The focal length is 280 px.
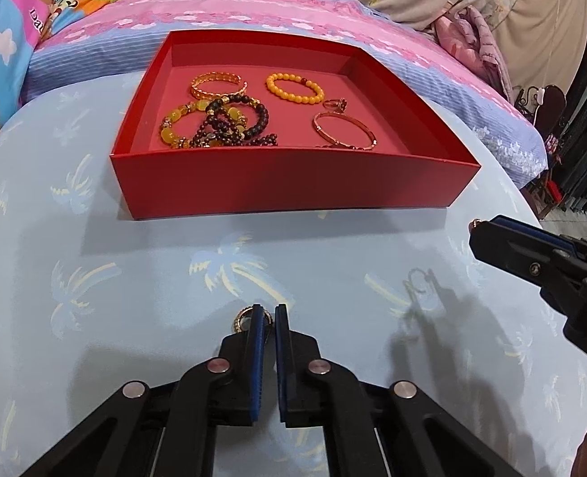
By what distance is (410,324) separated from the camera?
0.472 ft

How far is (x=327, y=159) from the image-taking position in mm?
137

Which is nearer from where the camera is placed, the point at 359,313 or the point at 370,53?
the point at 359,313

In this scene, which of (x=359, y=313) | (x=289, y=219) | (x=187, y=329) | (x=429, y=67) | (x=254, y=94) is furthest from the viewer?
(x=429, y=67)

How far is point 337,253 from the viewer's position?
160mm

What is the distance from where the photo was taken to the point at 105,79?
23.4 cm

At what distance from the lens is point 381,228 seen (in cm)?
17.9

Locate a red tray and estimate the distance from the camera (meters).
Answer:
(291, 182), 0.146 meters

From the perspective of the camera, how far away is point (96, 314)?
10.7 centimetres

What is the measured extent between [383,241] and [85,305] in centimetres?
17.9

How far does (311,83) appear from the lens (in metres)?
0.277

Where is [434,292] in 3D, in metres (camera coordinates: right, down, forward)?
(0.092, 0.034, 0.160)

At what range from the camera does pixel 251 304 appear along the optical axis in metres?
0.132

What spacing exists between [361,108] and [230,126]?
16.9 cm

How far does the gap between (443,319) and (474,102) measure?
514mm

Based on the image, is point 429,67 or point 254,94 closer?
point 254,94

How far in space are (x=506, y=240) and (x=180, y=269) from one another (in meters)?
0.158

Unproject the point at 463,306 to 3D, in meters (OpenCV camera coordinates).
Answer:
(0.117, 0.046, 0.159)

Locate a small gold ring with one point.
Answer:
[242, 316]

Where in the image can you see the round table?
(44, 308)
